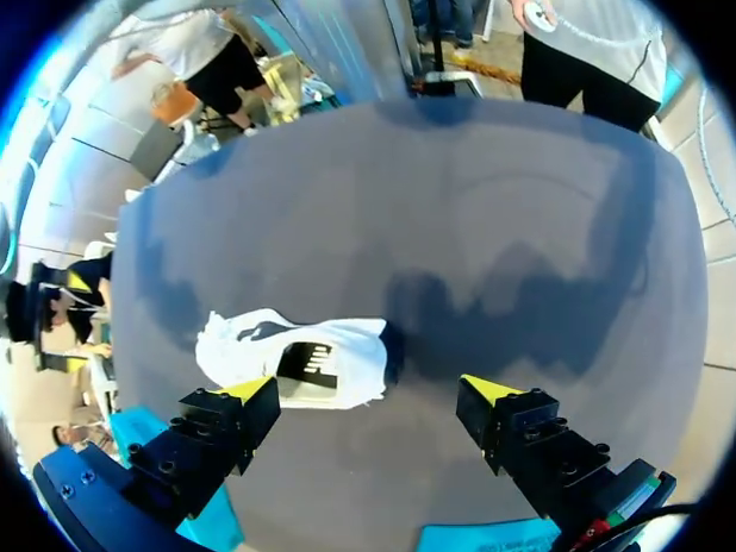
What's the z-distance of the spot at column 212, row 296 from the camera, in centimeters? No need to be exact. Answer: Roughly 36 cm
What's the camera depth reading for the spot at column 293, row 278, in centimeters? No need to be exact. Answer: Roughly 32 cm
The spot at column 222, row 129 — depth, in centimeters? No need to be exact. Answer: Roughly 152 cm
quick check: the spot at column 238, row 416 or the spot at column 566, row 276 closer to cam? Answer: The spot at column 238, row 416
